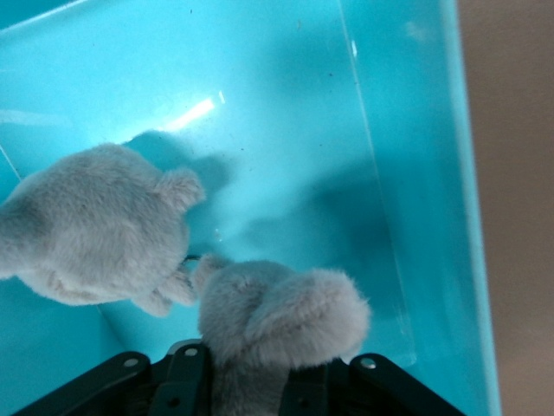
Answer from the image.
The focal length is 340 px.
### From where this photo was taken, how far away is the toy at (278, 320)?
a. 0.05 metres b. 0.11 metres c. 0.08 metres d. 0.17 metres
b. 0.11 metres

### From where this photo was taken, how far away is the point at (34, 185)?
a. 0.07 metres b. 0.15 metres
b. 0.15 metres

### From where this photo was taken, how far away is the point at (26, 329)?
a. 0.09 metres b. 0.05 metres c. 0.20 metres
c. 0.20 metres

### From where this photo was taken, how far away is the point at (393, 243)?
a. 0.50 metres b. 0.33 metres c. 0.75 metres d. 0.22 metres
d. 0.22 metres

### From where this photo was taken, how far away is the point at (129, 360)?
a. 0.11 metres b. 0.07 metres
a. 0.11 metres

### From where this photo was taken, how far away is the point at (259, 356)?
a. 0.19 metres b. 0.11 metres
b. 0.11 metres

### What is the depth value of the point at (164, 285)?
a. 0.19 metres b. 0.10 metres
a. 0.19 metres

